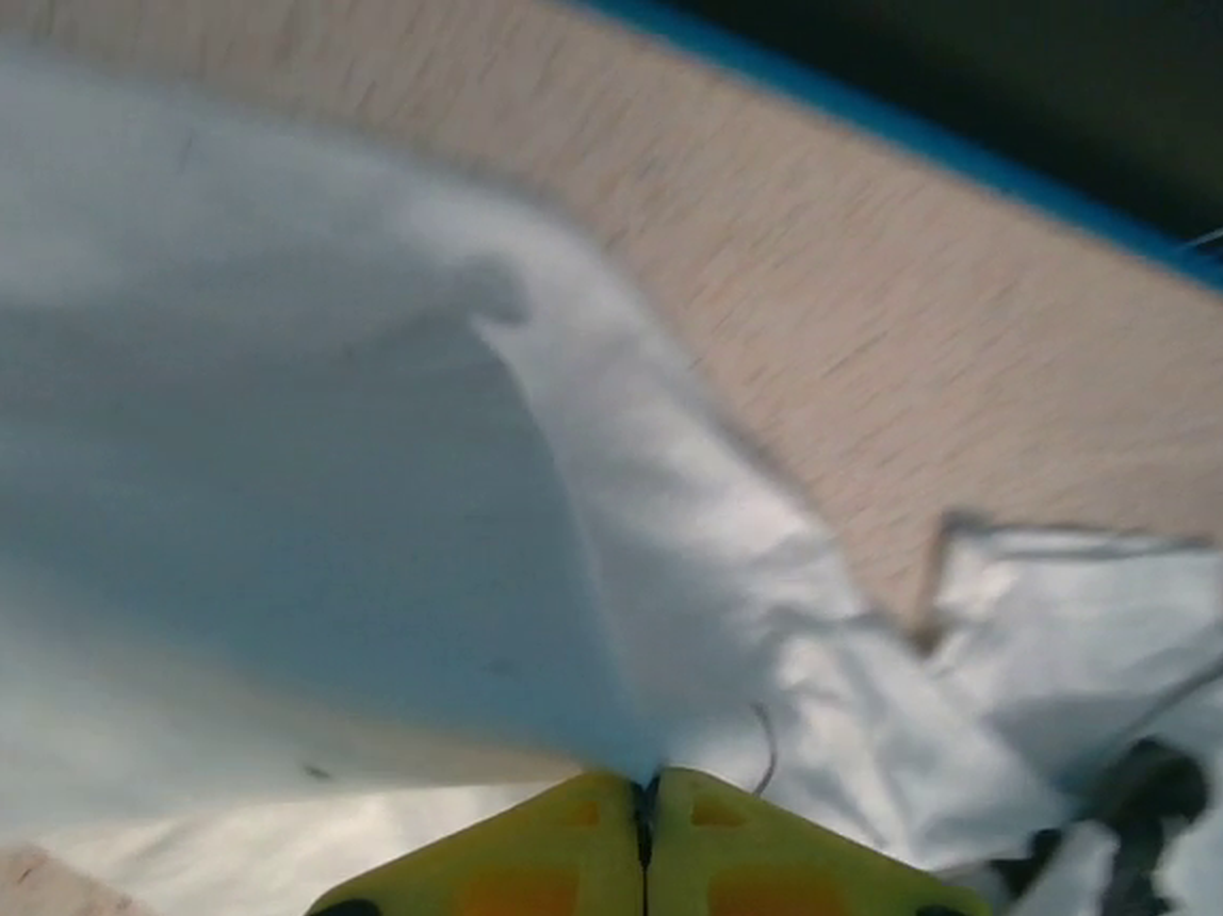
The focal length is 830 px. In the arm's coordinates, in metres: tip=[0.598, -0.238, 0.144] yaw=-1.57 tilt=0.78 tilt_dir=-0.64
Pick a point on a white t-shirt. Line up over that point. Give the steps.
White t-shirt: at (275, 491)
Where the gripper would land: (395, 710)
Error right in the image ≈ -0.028 m
Error up in the image ≈ 0.050 m
Image right, in the arm's axes = (cos(yaw), sin(yaw)) = (cos(-1.57), sin(-1.57)) = (0.001, -1.000)
Image up, in the arm's axes = (-sin(yaw), cos(yaw)) = (1.000, 0.001)
Move = error right * image right + error up * image up = -0.028 * (0.001, -1.000) + 0.050 * (1.000, 0.001) = (0.050, 0.028) m
New position = tip + move = (0.598, -0.238) + (0.050, 0.028) = (0.648, -0.210) m
Distance to move = sqrt(0.050^2 + 0.028^2) = 0.057 m
Already lined up (within 0.02 m)? 0.057 >= 0.02, so no
